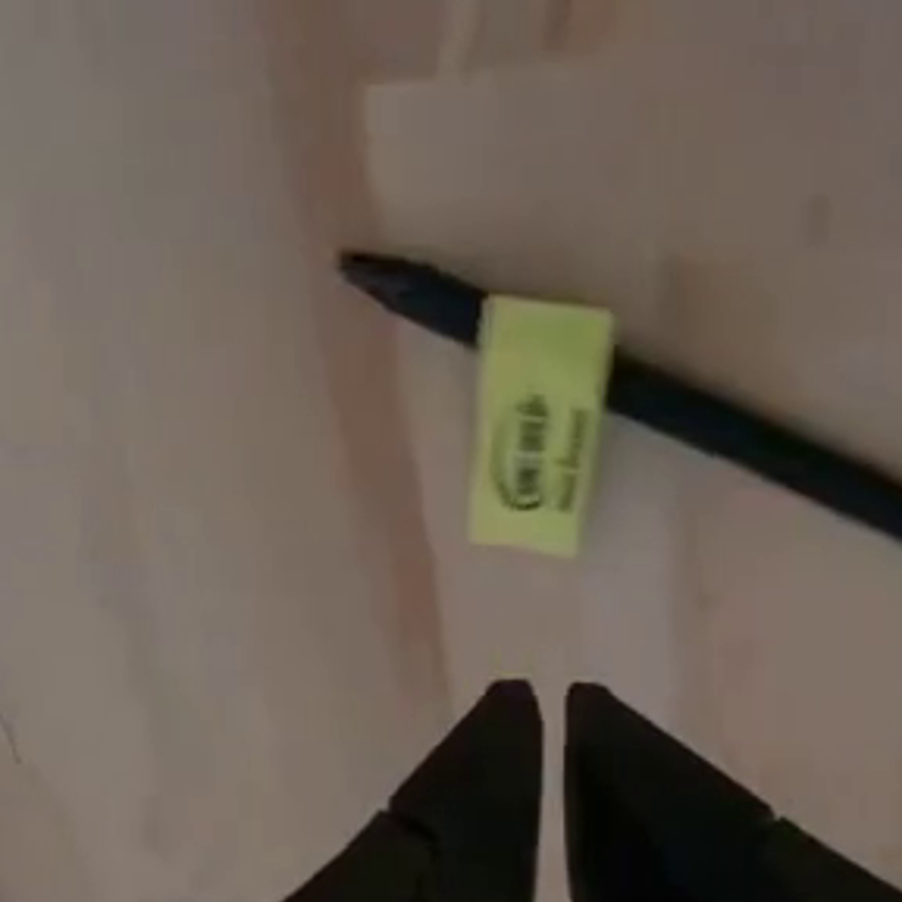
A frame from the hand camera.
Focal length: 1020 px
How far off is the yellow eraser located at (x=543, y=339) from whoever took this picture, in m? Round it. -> About 0.17 m from the camera.
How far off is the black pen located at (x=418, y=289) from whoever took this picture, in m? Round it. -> About 0.18 m from the camera.
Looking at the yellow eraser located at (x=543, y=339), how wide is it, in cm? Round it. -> That'd be about 2 cm.
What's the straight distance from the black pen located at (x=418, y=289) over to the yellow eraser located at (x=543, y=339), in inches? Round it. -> Estimated: 1 in.
